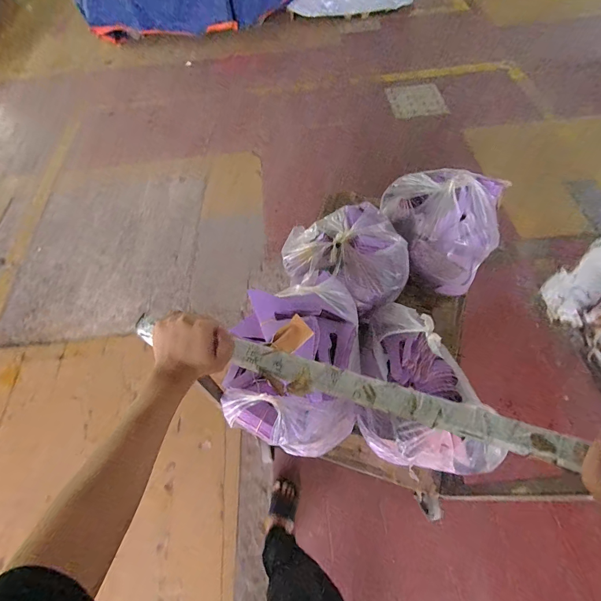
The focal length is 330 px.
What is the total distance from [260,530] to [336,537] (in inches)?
12.03

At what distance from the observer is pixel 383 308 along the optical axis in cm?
111.0

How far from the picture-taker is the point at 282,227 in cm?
195.9

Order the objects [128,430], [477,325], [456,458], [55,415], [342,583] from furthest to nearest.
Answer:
[477,325]
[55,415]
[342,583]
[456,458]
[128,430]

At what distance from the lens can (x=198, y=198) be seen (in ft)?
7.032

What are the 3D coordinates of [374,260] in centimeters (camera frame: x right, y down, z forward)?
(24.9, -13.3, 111.3)

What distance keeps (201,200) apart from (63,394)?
4.315 feet

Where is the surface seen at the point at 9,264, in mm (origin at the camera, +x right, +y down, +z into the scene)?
(-1752, -217, 1999)

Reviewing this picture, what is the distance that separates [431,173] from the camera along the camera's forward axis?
51.80 inches

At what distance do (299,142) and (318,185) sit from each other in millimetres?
377

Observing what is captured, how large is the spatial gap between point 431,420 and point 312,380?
0.509 ft

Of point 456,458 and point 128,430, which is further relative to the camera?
point 456,458

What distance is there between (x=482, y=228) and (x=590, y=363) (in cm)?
84.3

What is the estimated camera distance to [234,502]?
1.315 metres

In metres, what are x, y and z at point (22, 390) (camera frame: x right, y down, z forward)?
(-1.354, 0.441, 1.620)

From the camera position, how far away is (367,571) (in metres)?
1.238

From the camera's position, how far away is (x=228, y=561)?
121.2cm

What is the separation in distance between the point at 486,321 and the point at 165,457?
1.803 meters

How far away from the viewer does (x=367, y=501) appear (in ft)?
4.336

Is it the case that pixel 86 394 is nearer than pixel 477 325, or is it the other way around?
pixel 86 394

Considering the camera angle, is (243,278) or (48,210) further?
(48,210)

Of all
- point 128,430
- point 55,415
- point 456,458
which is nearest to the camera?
point 128,430

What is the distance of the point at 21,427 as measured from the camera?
5.076 feet
